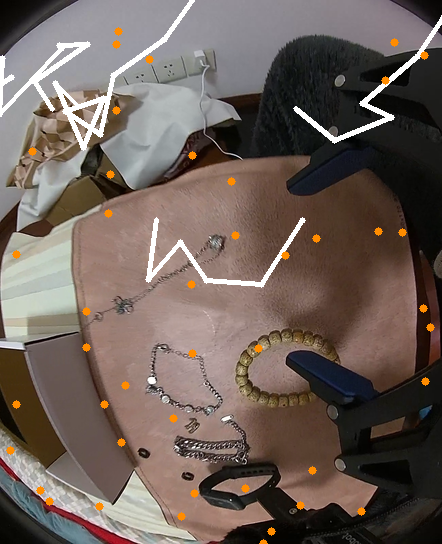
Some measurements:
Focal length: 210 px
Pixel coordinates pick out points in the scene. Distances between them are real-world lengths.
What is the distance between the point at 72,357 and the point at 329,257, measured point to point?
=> 24.0 cm
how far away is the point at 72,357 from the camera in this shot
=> 13.9 cm
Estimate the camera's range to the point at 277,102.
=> 15.1 cm
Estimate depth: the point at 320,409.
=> 14.4 cm
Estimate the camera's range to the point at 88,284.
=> 16.2 cm
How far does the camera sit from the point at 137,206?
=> 16.3 cm
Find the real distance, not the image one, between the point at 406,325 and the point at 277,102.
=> 25.0 cm
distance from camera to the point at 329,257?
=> 15.2 cm
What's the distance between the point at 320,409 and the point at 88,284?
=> 23.8 cm
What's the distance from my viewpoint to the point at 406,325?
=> 14.4 cm
